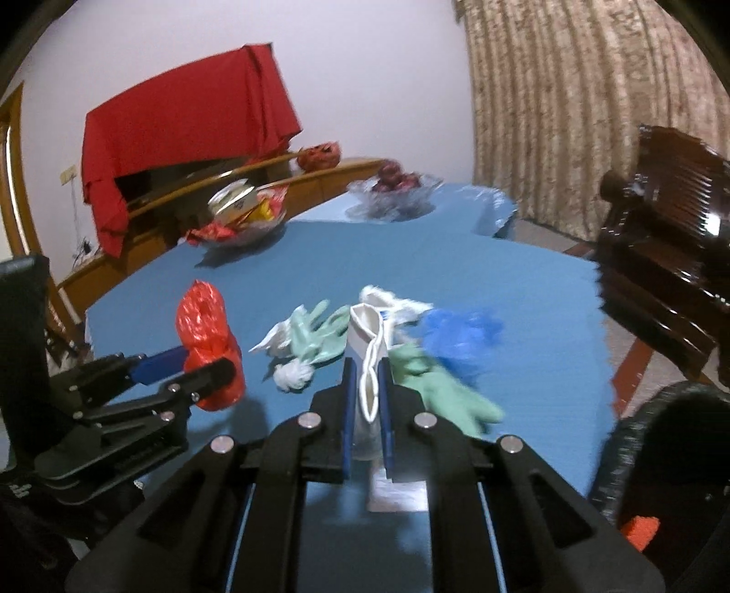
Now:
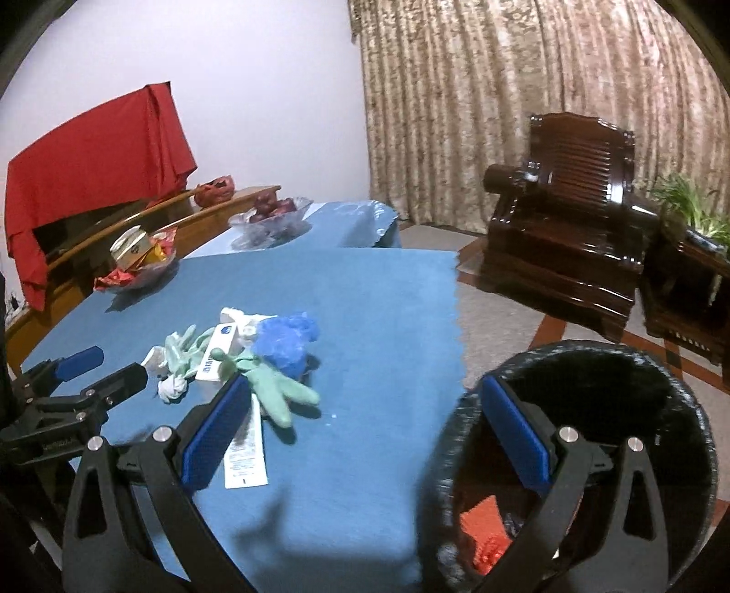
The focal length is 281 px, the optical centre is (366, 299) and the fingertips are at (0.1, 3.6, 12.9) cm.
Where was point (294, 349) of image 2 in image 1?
[484, 355]
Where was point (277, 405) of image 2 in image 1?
[463, 422]
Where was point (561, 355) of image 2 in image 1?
[694, 395]
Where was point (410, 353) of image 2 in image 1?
[571, 369]
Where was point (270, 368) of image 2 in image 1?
[445, 373]
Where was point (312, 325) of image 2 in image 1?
[500, 329]
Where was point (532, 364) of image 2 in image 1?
[673, 399]
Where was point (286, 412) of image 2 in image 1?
[473, 430]
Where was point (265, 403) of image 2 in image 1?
[449, 418]
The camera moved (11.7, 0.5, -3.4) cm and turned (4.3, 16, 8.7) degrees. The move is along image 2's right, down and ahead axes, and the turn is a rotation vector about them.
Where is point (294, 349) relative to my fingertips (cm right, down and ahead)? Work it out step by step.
Same point in image 1: (484, 355)
Lens distortion: too large to triangulate
Depth by eye ≈ 27.7 cm
Right of the camera ≈ -7.3 cm
Down from the camera ≈ 5.2 cm
Offset = (right, down, depth) - fingertips = (-7.3, 5.2, 27.7) - (0.1, 3.6, 12.9) = (-7.4, 1.6, 14.8) cm
Between the fingers? no
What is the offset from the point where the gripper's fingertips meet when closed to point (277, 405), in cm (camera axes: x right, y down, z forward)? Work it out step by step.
Same point in image 1: (463, 422)
Lens distortion: too large to triangulate
Depth by eye ≈ 23.0 cm
Right of the camera ≈ -8.0 cm
Down from the camera ≈ 9.6 cm
Offset = (right, down, depth) - fingertips = (-8.0, 9.6, 23.0) - (0.1, 3.6, 12.9) = (-8.1, 6.0, 10.1) cm
Between the fingers? no
